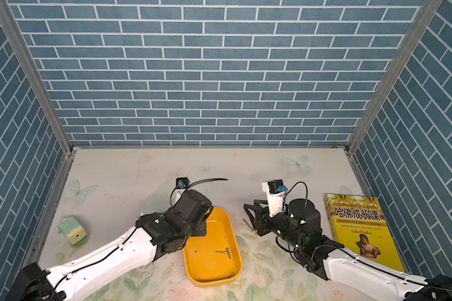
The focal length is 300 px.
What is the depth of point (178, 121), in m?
1.174
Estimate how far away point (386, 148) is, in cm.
106.2
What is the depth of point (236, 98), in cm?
109.0
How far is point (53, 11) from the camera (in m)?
0.860
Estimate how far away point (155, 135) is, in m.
1.230
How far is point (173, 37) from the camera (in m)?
0.917
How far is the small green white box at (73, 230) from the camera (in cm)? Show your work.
Endpoints: (60, 220), (86, 240)
True size: about 10.3 cm
Apparent size = sqrt((86 - 60)^2 + (240 - 220)^2) = 33 px
Depth = focal length * true size / apparent size = 300 * 10.3 / 33 = 93.6 cm
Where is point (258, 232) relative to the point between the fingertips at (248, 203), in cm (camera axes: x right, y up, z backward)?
1.2, -6.7, 8.6
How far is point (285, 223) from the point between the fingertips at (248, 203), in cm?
14.8
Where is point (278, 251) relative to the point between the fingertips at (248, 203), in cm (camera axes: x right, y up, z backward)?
11.0, -16.1, -8.9
